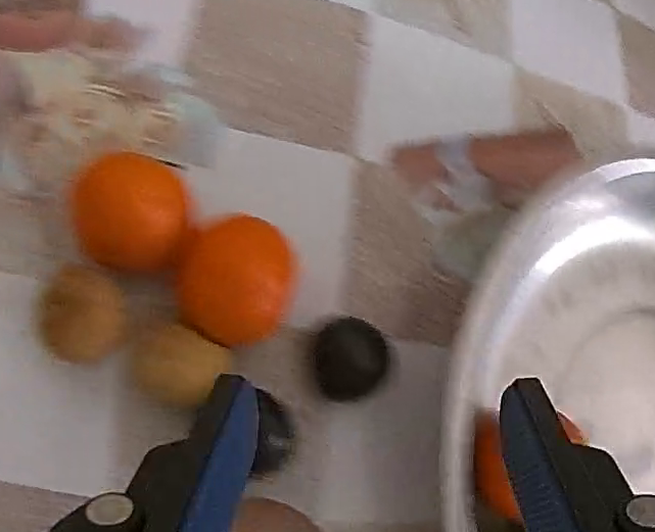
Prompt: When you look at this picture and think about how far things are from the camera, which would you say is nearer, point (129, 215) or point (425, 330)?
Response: point (129, 215)

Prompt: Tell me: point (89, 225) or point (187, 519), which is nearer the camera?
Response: point (187, 519)

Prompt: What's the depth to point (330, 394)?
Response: 18.3 centimeters

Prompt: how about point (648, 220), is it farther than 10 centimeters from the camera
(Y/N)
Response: Y

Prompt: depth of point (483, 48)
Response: 24.3 centimeters

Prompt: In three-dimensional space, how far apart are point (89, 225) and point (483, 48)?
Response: 17.3 centimeters

